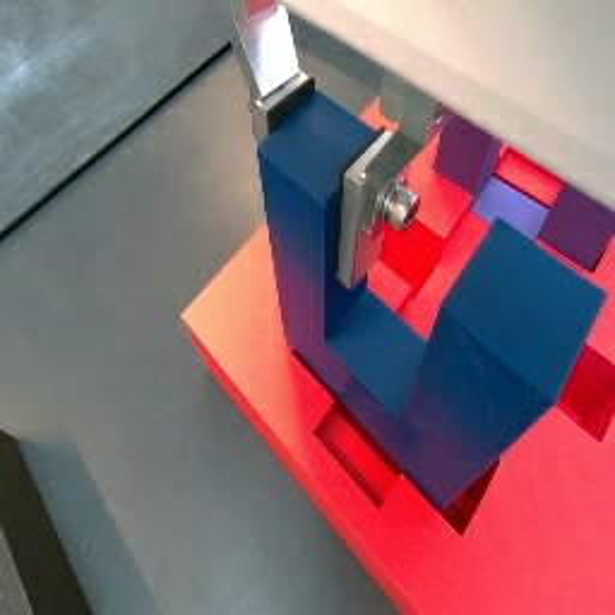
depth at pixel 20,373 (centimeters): 28
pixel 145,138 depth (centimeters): 38
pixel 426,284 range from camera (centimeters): 22
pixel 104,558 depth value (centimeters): 22
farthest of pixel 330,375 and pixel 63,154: pixel 63,154
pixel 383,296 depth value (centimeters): 21
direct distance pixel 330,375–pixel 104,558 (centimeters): 16
